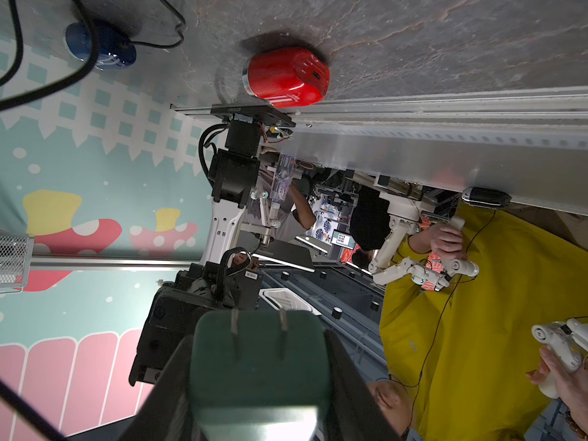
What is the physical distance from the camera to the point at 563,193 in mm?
464

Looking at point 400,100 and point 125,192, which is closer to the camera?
point 400,100

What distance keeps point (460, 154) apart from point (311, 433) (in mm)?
407

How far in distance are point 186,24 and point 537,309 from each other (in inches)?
39.17

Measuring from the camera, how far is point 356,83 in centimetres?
24.8

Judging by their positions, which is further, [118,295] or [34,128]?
[118,295]

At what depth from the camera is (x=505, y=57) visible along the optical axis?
0.17 metres

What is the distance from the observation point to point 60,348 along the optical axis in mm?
635

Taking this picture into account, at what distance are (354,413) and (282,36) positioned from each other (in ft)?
0.72

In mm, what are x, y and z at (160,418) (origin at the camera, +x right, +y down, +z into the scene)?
(-32, 43, 60)

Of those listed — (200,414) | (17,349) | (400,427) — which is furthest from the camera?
(400,427)

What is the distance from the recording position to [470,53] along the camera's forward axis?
0.571ft

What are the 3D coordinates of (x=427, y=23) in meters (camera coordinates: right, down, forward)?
(0.072, -0.102, 0.155)

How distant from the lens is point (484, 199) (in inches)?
22.59

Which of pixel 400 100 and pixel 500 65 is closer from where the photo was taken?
pixel 500 65

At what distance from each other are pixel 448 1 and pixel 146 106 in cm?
68.7

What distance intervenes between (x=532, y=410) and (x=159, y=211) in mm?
1095

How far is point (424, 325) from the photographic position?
940 millimetres

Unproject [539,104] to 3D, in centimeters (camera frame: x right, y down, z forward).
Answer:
(17.5, -7.9, 21.8)

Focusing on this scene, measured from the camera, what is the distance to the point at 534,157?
1.086ft

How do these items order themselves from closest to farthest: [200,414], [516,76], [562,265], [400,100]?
[200,414]
[516,76]
[400,100]
[562,265]

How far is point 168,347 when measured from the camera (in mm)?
162

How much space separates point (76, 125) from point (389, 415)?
1156 mm
